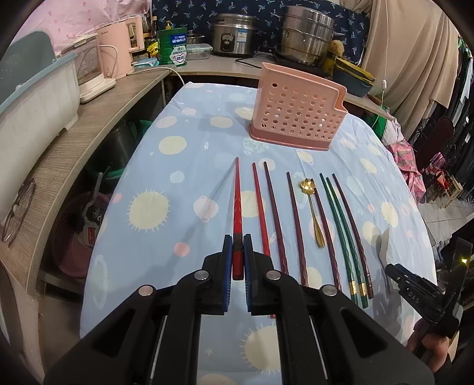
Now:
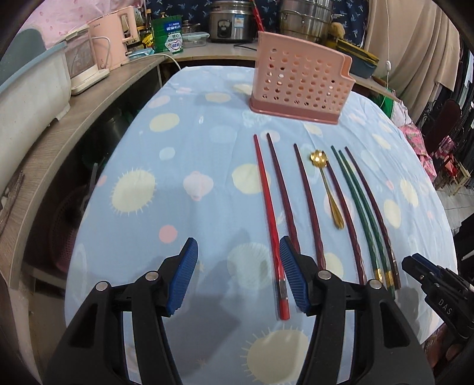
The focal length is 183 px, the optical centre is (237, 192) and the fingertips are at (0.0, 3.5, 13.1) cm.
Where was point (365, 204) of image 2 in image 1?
[345, 226]
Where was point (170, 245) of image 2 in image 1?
[184, 258]
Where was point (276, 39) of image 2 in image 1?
[277, 74]
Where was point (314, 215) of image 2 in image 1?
[300, 236]
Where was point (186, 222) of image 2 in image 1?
[196, 240]
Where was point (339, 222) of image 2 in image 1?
[320, 242]
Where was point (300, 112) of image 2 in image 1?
[295, 140]
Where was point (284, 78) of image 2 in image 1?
[282, 110]
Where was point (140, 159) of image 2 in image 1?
[152, 180]
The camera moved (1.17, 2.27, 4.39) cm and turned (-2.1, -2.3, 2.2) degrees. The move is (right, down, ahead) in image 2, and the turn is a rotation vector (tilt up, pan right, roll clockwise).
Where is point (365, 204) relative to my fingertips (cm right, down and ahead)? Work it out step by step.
Match in image 1: (345, 226)
Lens distortion: too large to triangulate
Estimated depth ≈ 20.3 cm
Right of the camera ≈ 17.3 cm
Down from the camera ≈ 1.7 cm
From the fingertips = (right, down, depth) − fingertips = (17.3, 1.7, 20.3) − (0.0, 3.5, 13.1) = (17.3, -1.8, 7.2) cm
Would closing now pinch that exact spot? no
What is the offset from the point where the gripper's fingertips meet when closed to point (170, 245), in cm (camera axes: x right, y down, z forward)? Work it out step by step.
Match in image 1: (184, 258)
Lens distortion: small
Without the rotation = (184, 258) rotated by (2.1, 2.3, -2.2) degrees = (195, 252)
Disparity in x = 195 − 170 = 25 px
Pixels from centre = 195 − 237 = -42 px
Depth = (focal length × move right − pixels from centre × move ahead) / disparity = (183 × 1.17 − (-42) × 4.39) / 25 = (214.11 − (-184.38)) / 25 = 398.49 / 25 = 15.9 cm
Right of the camera ≈ -6.3 cm
Down from the camera ≈ 5.0 cm
From the fingertips = (right, down, depth) − fingertips = (-6.3, 5.0, 15.9) − (0.0, 3.5, 13.1) = (-6.3, 1.5, 2.8) cm
Would closing now pinch that exact spot? no
